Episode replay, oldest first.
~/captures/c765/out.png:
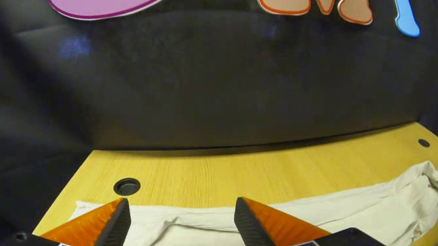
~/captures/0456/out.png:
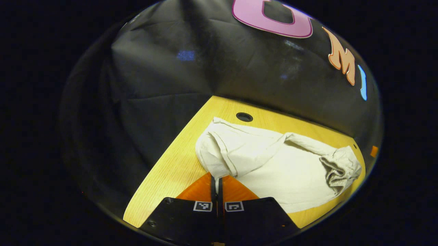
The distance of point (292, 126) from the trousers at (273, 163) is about 25 cm.
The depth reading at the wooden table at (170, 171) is 16 cm.
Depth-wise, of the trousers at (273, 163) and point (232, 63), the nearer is the trousers at (273, 163).
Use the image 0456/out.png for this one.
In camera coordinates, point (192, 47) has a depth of 28 cm.
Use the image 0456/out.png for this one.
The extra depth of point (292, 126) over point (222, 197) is 26 cm.
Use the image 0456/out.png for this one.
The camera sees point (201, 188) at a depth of 10 cm.
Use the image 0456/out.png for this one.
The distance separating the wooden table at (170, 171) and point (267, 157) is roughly 18 cm.
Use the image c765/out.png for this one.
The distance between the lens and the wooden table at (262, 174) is 41 cm.
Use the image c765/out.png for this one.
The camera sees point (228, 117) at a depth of 42 cm.
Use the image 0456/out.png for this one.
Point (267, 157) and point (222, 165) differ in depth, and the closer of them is point (222, 165).
